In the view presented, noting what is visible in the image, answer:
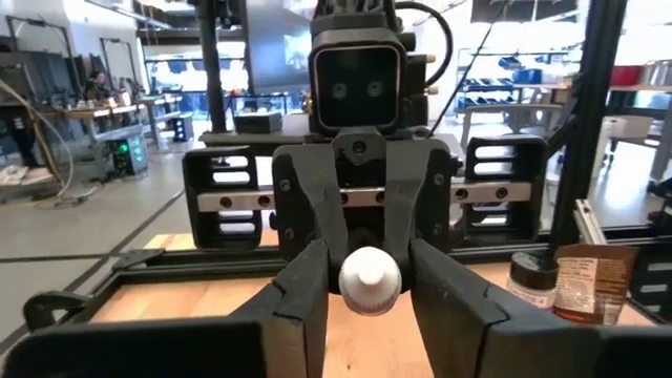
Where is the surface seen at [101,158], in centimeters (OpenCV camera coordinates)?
(-301.2, -43.3, 427.2)

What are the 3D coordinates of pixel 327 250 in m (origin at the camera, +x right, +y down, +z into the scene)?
(-0.003, 0.017, 0.100)

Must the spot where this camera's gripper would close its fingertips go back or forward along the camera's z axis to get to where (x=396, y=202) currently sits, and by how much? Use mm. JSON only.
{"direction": "forward", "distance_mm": 30}

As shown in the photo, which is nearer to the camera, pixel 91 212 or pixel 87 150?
pixel 91 212

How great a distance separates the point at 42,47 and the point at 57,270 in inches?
134.64

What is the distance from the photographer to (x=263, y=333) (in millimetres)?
37

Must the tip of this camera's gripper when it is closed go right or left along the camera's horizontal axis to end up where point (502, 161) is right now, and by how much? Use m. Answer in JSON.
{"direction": "right", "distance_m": 0.071}

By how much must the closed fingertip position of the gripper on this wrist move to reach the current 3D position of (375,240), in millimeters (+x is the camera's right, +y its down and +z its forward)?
(7, 4, 50)

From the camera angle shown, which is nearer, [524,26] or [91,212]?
[91,212]

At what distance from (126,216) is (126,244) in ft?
2.132

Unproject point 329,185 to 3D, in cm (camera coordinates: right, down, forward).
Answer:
(-0.4, -0.3, 15.1)

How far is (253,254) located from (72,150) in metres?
4.847

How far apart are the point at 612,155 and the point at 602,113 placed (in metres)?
4.395

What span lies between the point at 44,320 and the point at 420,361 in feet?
1.559

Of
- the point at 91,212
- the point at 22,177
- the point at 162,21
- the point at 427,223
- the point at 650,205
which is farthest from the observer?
the point at 162,21

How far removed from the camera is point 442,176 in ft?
0.547

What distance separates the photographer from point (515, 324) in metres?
0.057

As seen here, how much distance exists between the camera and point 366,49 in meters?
0.170

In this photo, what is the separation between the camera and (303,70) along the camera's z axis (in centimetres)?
107.1

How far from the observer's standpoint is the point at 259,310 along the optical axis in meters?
0.063

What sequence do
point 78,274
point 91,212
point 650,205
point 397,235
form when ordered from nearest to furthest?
point 397,235, point 78,274, point 650,205, point 91,212

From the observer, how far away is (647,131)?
11.088 feet

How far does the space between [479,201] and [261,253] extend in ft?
1.492

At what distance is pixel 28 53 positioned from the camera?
3744mm

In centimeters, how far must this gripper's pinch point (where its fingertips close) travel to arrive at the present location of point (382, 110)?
10.1

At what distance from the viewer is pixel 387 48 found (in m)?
0.170
